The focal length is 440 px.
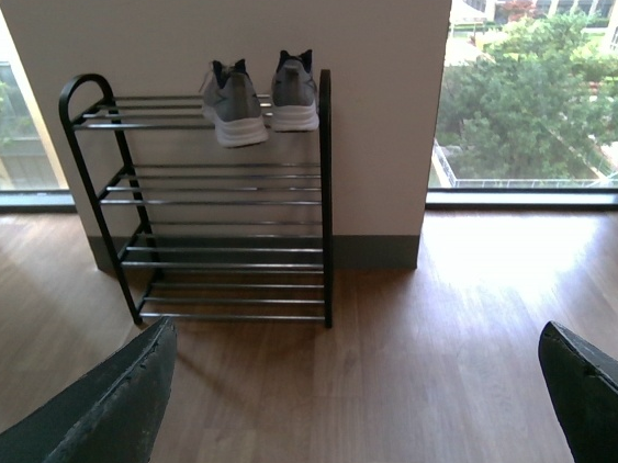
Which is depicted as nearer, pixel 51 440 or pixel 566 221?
pixel 51 440

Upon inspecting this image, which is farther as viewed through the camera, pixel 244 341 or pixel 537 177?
pixel 537 177

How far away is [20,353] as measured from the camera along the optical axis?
968 mm

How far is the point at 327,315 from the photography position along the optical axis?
100.2 cm

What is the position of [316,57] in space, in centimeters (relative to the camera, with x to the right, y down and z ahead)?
(1.6, -34.9, 87.7)

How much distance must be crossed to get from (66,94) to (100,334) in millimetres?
535

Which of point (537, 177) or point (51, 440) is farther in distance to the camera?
point (537, 177)

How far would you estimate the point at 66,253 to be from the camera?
4.237 ft

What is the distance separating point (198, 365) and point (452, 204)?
1002 millimetres

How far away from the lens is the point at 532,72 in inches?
52.79

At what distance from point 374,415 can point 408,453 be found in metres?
0.093

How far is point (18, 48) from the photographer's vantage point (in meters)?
0.890

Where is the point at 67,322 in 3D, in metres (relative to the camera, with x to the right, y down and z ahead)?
(-0.574, 0.216, 1.049)

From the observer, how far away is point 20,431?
65mm

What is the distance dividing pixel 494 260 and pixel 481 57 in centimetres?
63.4

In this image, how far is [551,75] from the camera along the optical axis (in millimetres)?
1333

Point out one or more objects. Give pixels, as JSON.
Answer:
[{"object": "shoe rack", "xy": [218, 202]}]

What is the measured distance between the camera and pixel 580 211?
4.769 feet
